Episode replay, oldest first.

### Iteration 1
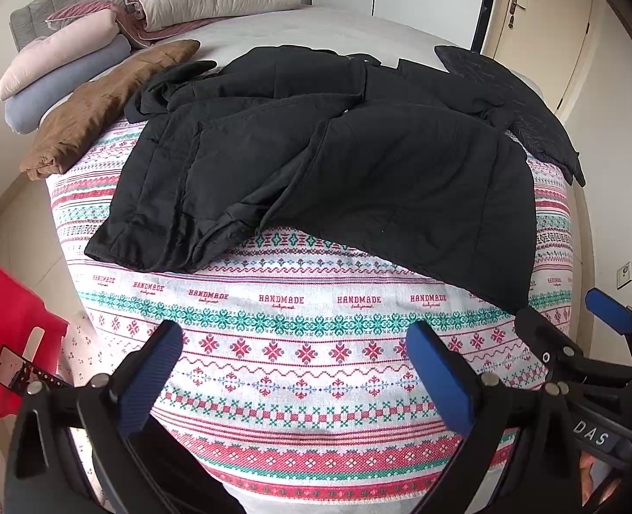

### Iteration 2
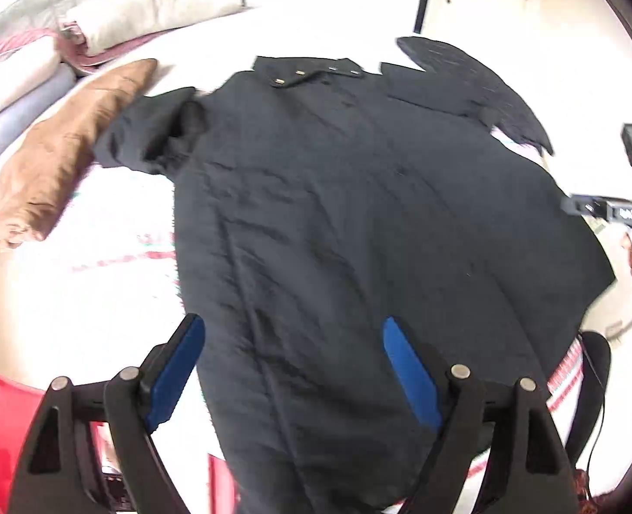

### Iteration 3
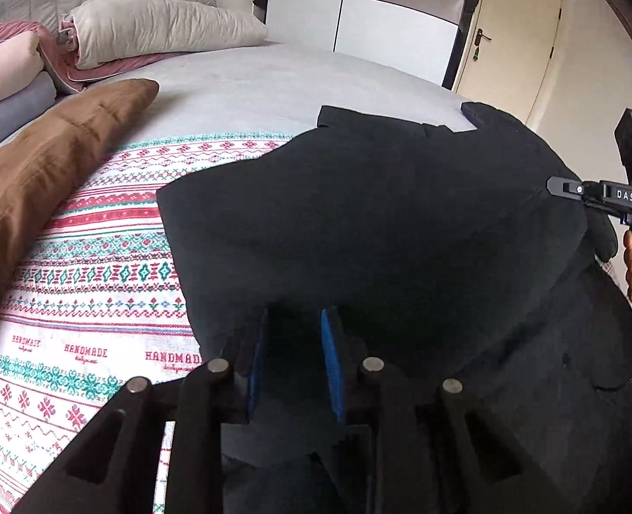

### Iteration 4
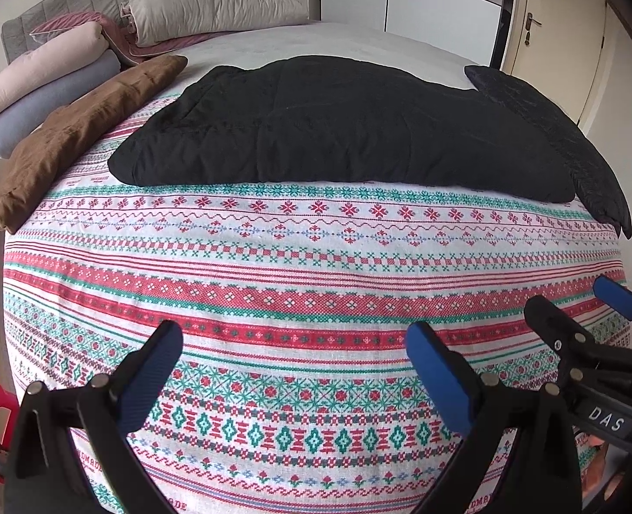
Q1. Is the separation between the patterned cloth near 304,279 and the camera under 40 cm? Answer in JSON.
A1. {"result": true}

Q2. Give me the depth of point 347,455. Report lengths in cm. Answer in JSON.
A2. {"result_cm": 14.3}

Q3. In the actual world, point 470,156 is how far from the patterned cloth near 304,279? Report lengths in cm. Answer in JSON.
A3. {"result_cm": 25.6}

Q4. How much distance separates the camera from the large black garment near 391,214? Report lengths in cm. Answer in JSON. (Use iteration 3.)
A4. {"result_cm": 17.1}

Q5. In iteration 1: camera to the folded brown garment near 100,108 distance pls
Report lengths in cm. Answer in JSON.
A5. {"result_cm": 34.7}

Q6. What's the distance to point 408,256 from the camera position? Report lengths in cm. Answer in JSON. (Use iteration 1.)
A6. {"result_cm": 25.2}

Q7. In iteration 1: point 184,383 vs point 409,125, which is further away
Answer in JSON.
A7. {"result": "point 409,125"}

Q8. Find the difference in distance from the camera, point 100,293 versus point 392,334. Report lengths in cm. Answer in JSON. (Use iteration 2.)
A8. {"result_cm": 11.8}

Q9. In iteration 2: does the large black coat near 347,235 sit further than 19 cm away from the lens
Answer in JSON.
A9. {"result": true}

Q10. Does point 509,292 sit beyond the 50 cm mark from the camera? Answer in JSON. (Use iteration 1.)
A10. {"result": false}

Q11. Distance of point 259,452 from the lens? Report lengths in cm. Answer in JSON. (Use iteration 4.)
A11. {"result_cm": 14.0}

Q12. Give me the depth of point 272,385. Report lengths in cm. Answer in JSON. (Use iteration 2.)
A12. {"result_cm": 19.8}

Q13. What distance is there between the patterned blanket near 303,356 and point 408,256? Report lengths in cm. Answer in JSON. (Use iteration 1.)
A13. {"result_cm": 13.6}

